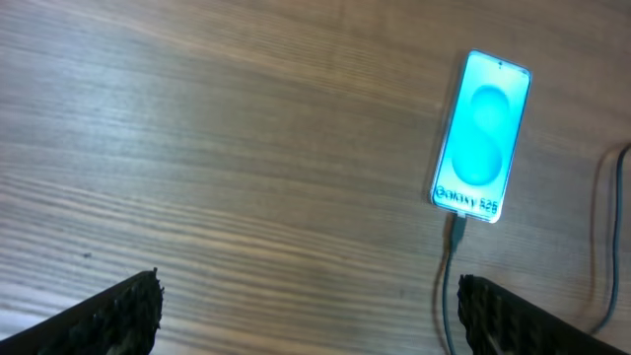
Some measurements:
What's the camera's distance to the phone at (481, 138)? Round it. approx. 29 cm
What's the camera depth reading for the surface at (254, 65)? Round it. approx. 27 cm
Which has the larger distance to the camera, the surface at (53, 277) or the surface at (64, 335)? the surface at (53, 277)
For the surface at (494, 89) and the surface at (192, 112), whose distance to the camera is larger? the surface at (494, 89)
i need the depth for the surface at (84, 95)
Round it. approx. 24 cm
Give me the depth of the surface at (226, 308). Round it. approx. 26 cm
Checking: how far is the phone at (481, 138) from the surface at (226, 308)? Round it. approx. 27 cm
